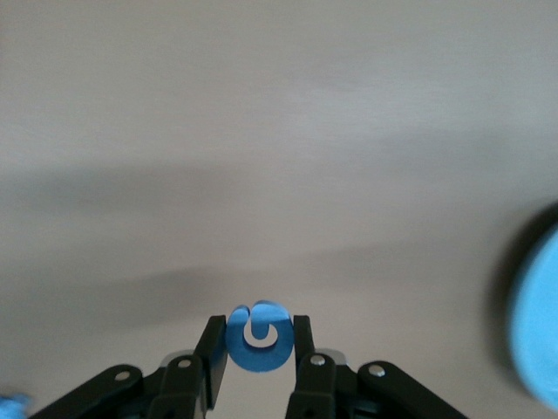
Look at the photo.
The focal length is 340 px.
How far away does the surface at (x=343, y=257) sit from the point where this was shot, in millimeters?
259 mm
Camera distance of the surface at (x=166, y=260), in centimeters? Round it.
24 cm
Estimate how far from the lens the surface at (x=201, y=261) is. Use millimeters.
245 mm
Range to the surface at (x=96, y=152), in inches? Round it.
9 in
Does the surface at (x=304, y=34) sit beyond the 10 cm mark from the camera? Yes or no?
yes
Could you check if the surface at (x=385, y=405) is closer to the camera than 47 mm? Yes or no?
no
